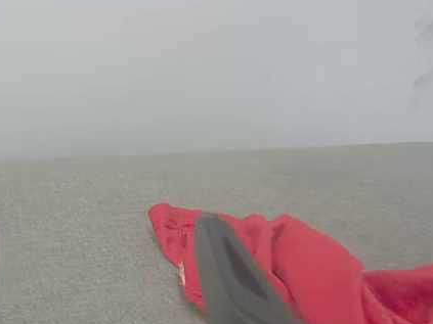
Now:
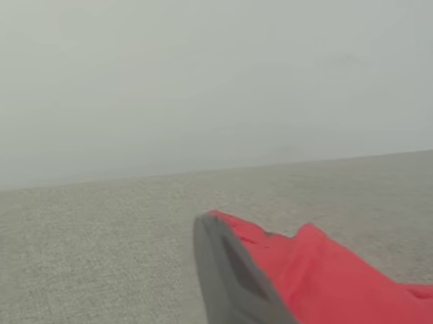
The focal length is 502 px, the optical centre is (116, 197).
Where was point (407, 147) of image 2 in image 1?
[377, 137]
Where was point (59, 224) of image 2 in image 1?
[47, 199]
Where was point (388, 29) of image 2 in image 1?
[369, 21]
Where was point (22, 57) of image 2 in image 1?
[10, 27]
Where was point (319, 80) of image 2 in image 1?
[300, 67]
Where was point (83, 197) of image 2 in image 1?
[69, 173]
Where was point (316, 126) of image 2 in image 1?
[294, 112]
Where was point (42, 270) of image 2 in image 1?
[32, 245]
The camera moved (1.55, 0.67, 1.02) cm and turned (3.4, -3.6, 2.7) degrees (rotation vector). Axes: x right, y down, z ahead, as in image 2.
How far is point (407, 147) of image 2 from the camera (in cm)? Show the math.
Match in image 1: (377, 137)
Lens distortion: small
Without the rotation = (377, 137) rotated by (-3.4, 3.6, -2.7) degrees = (414, 152)
Disparity in x = 414 - 407 = 7 px, too small to triangulate
Estimated depth ≈ 80.8 cm
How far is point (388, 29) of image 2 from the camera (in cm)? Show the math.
Match in image 1: (369, 21)
Lens distortion: small
Without the rotation = (369, 21) rotated by (-3.4, 3.6, -2.7) degrees = (396, 36)
Disparity in x = 396 - 388 = 8 px, too small to triangulate
Estimated depth ≈ 69.7 cm
